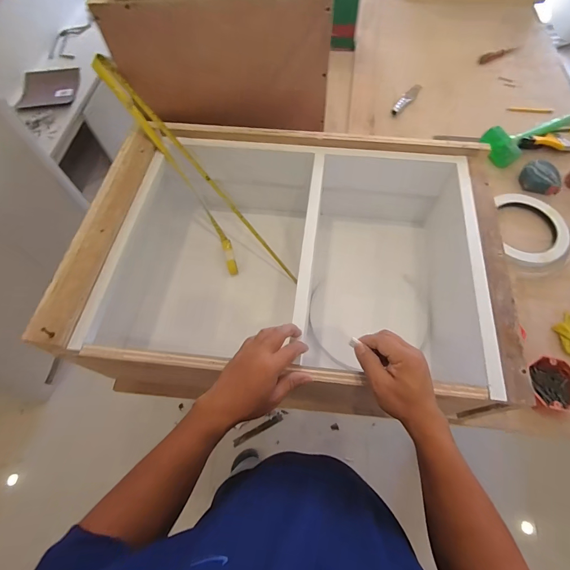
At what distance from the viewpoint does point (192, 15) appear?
566 millimetres

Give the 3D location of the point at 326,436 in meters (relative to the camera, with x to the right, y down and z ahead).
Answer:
(0.172, 0.619, 1.353)

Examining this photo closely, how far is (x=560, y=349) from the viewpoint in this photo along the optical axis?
67.2 centimetres

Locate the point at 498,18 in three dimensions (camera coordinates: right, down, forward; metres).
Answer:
(0.854, -1.064, 1.290)

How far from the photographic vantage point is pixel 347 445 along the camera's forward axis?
1.323 m

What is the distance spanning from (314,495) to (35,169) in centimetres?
156.4

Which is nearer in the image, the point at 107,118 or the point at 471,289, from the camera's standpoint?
the point at 471,289

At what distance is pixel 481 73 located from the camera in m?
1.119

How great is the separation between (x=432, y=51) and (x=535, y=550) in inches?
76.40

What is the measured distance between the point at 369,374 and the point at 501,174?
2.814 feet

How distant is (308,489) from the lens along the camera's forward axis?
0.366 m

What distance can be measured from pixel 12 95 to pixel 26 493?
1876mm

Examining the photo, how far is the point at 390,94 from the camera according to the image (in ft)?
3.527

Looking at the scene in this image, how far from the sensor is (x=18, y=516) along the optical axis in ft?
5.000

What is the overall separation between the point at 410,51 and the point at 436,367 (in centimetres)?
118.6

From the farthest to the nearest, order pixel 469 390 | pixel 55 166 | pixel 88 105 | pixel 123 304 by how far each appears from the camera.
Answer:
pixel 88 105 → pixel 55 166 → pixel 123 304 → pixel 469 390

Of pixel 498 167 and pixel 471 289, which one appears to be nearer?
pixel 471 289

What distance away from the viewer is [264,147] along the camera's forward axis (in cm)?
68.7

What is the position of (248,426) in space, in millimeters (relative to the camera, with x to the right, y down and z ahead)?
(-146, 580, 1362)

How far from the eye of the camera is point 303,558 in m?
0.277

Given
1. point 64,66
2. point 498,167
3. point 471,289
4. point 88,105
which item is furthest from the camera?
point 64,66

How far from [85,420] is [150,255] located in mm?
1332

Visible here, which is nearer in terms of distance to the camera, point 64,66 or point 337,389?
point 337,389
